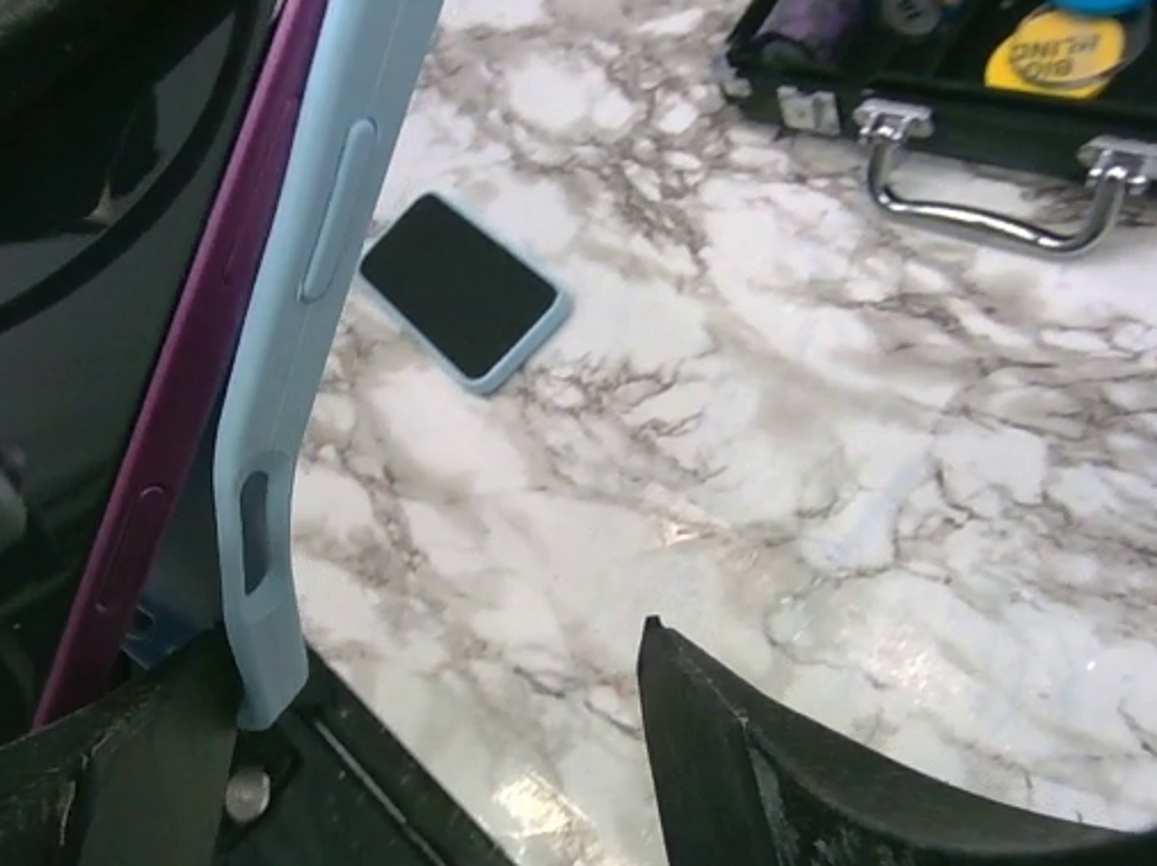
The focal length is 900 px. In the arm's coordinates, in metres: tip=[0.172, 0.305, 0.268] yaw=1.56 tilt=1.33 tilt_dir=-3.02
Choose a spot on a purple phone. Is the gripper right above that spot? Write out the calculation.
Purple phone: pixel (53, 364)
Going straight down, the gripper lands at: (442, 653)
Error right in the picture ≈ -0.009 m
Error up in the picture ≈ 0.016 m
Picture right, in the arm's axes = (cos(yaw), sin(yaw)) = (cos(1.56), sin(1.56)) = (0.011, 1.000)
Picture up, in the arm's axes = (-sin(yaw), cos(yaw)) = (-1.000, 0.011)
Move = error right * picture right + error up * picture up = -0.009 * (0.011, 1.000) + 0.016 * (-1.000, 0.011) = (-0.016, -0.009) m
New position = tip + move = (0.172, 0.305) + (-0.016, -0.009) = (0.156, 0.296) m
Distance to move = sqrt((-0.016)^2 + (-0.009)^2) = 0.018 m
Lined up (within 0.02 m)? 0.018 < 0.02, so yes
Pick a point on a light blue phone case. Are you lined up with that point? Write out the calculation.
Light blue phone case: pixel (378, 21)
Going straight down, the gripper lands at: (442, 653)
Error right in the picture ≈ 0.042 m, after correcting for the viewing angle (in raw pixels, the point is left of the landing spot)
Error up in the picture ≈ 0.027 m
Picture right, in the arm's axes = (cos(yaw), sin(yaw)) = (cos(1.56), sin(1.56)) = (0.011, 1.000)
Picture up, in the arm's axes = (-sin(yaw), cos(yaw)) = (-1.000, 0.011)
Move = error right * picture right + error up * picture up = 0.042 * (0.011, 1.000) + 0.027 * (-1.000, 0.011) = (-0.027, 0.042) m
New position = tip + move = (0.172, 0.305) + (-0.027, 0.042) = (0.145, 0.347) m
Distance to move = sqrt((-0.027)^2 + 0.042^2) = 0.050 m
Lined up (within 0.02 m)? 0.050 >= 0.02, so no
